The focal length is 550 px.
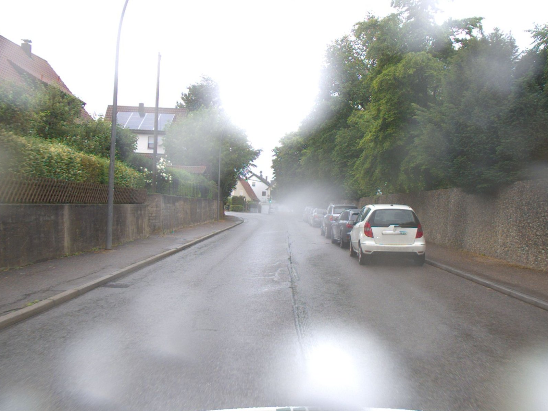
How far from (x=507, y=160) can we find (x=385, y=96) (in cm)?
1021

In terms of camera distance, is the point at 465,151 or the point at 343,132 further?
the point at 343,132

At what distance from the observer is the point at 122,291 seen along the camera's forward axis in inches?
391

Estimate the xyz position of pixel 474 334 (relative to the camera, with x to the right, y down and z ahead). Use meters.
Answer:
(2.47, 1.52, 6.76)

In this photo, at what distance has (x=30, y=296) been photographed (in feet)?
28.6

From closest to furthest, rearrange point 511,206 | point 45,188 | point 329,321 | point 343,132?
point 329,321 → point 45,188 → point 511,206 → point 343,132

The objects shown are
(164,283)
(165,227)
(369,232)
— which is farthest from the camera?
(165,227)

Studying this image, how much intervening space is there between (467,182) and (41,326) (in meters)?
13.4

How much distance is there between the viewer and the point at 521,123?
1509 cm

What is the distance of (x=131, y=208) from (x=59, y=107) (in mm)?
4721

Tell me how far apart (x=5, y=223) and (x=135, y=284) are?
9.60ft

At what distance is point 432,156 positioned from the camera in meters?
17.5

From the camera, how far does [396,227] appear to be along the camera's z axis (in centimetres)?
1455

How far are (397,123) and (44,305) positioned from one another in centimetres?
1967

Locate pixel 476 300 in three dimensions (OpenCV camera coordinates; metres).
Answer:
(3.41, 1.52, 9.21)

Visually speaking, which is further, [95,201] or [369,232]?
[95,201]

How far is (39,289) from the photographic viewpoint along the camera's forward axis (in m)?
9.39

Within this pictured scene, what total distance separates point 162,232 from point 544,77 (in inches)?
668

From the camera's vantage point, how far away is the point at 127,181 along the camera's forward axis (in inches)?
803

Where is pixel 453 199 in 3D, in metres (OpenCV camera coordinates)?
(6.95, -0.22, 21.14)

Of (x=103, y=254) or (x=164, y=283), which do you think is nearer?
(x=164, y=283)

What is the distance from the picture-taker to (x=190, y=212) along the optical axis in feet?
112

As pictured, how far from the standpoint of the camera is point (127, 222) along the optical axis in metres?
20.0
